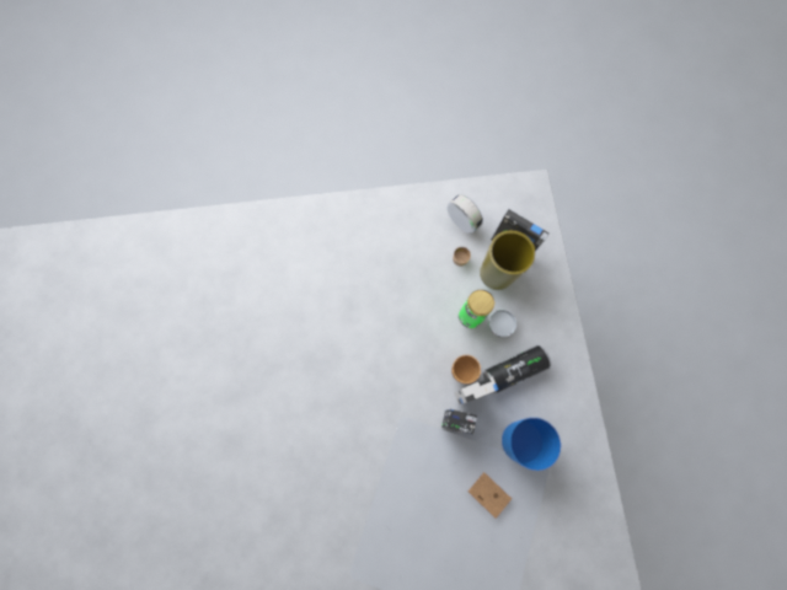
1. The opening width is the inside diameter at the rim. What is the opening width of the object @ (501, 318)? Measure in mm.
Approx. 57mm
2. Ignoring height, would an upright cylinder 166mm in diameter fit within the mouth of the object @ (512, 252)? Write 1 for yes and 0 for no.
0
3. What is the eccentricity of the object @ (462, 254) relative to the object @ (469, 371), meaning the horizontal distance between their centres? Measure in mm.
Approx. 250mm
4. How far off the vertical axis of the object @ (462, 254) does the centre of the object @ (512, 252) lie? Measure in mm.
Approx. 87mm
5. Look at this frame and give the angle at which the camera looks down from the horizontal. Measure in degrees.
Approx. 75 degrees
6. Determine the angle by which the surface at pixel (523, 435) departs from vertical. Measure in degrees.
Approx. 90 degrees
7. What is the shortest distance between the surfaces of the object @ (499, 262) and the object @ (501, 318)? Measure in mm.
Approx. 46mm
